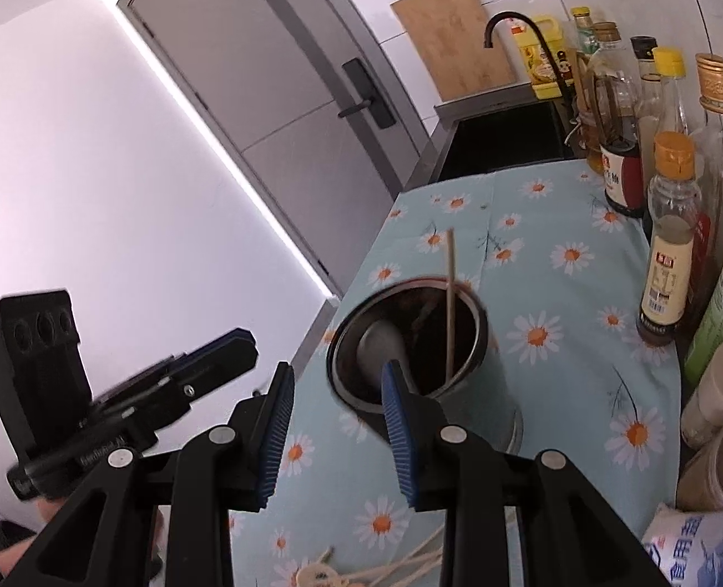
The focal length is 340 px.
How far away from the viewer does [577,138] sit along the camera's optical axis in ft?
1.805

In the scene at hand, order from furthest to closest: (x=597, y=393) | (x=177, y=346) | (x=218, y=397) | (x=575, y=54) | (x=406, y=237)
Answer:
(x=218, y=397), (x=177, y=346), (x=406, y=237), (x=575, y=54), (x=597, y=393)

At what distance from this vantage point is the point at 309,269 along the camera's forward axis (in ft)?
6.421

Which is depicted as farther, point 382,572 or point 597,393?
point 597,393

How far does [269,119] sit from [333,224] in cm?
59.0

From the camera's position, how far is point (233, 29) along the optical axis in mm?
952

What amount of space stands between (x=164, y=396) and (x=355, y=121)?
48.73 inches

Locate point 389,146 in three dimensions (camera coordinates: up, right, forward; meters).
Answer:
(0.551, 0.111, 1.193)

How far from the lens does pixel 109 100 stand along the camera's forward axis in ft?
3.223

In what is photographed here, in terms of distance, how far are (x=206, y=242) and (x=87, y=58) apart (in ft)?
3.632

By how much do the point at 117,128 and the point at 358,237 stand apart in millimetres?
1251

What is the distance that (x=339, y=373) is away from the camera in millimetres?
215

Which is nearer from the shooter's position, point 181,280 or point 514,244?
point 514,244

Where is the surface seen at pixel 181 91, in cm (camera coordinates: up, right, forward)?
(95.2, -82.5, 122.0)

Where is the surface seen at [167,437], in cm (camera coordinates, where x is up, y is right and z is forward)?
(-64.1, -83.7, 122.5)

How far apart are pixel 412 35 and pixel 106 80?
4.214 feet

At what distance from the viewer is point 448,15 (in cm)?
71.2

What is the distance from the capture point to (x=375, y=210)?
1.469m

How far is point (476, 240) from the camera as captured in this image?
49.3cm

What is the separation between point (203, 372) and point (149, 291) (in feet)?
4.401

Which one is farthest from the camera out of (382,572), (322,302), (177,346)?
(322,302)

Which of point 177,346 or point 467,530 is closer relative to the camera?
point 467,530

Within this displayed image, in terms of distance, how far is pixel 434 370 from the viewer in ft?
0.794
